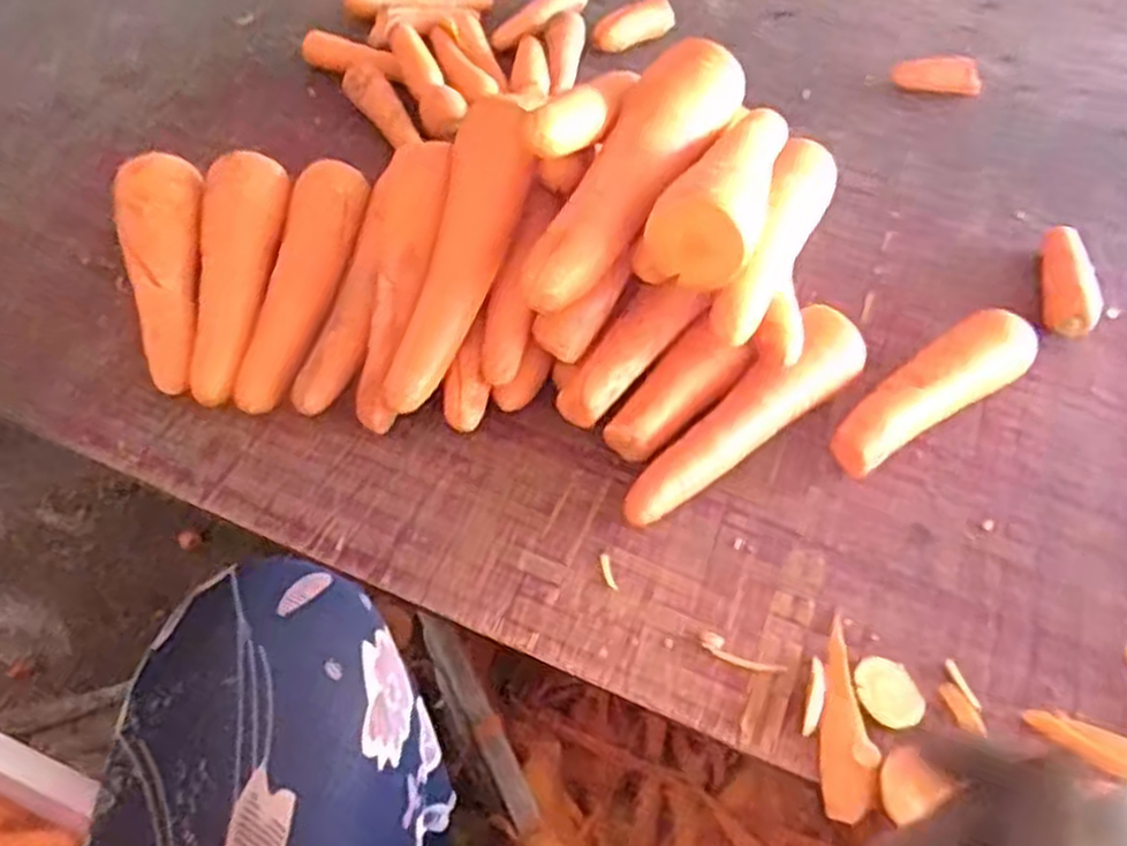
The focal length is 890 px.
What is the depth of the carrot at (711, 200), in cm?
53.6
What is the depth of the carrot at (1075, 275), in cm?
67.8
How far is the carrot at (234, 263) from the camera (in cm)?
61.3
